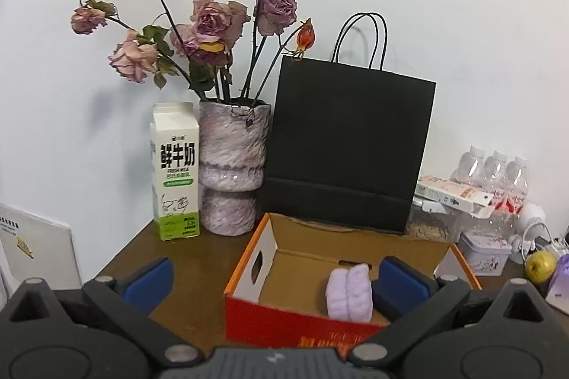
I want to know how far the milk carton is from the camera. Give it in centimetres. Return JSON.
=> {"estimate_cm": 51.0}
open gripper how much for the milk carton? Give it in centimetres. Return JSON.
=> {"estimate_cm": 7.5}
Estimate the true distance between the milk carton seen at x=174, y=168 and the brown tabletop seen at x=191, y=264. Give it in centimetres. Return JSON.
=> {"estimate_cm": 15.7}
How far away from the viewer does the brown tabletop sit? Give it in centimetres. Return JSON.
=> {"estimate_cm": 49.0}
